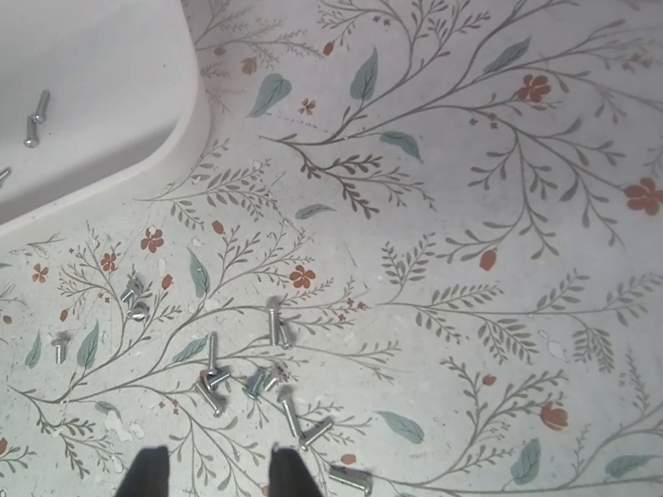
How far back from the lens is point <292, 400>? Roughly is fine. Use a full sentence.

In camera coordinates, point <292, 400> has a depth of 266 millimetres.

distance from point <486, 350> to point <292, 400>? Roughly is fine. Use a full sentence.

Point <486, 350> and point <292, 400> are 110 millimetres apart.

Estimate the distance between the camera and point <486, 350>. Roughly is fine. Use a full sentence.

Judging by eye, point <486, 350> is 267 millimetres from the camera.

